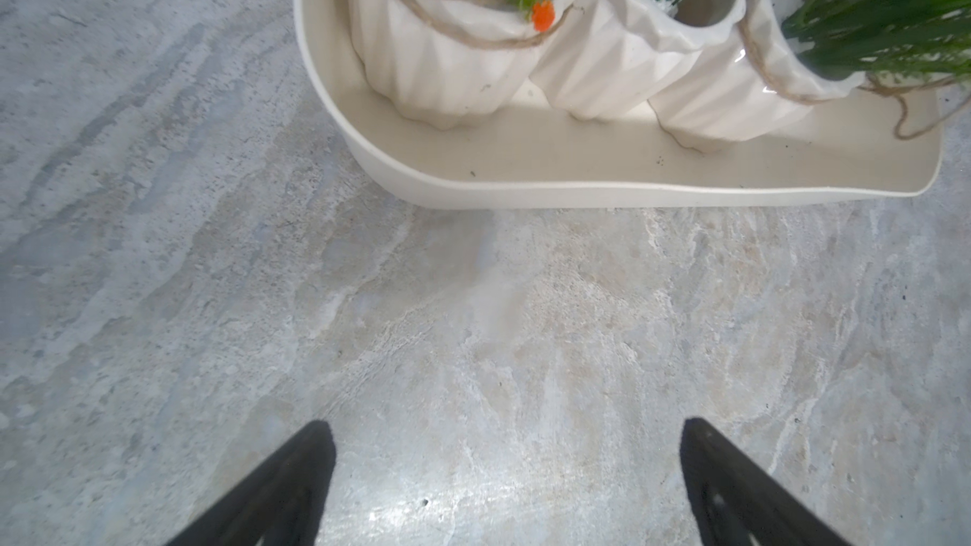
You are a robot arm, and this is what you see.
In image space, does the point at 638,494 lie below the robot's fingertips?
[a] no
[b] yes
[b]

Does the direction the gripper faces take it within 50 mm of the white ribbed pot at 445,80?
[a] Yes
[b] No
[b]

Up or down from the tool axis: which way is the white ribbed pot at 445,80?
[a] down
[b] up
[b]

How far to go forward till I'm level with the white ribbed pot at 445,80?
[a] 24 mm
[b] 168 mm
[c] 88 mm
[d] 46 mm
[c]

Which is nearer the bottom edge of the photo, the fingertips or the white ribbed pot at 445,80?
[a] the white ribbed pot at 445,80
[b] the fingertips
[b]

